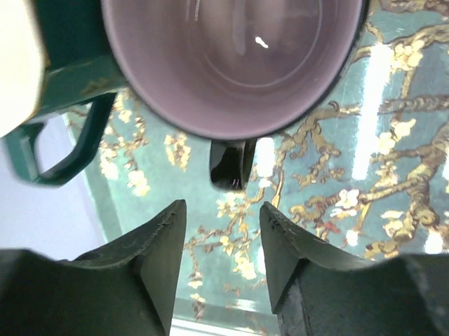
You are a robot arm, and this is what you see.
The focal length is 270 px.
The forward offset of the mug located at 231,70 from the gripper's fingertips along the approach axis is 0.080 m.
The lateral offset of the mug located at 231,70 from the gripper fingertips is 0.005 m to the right.
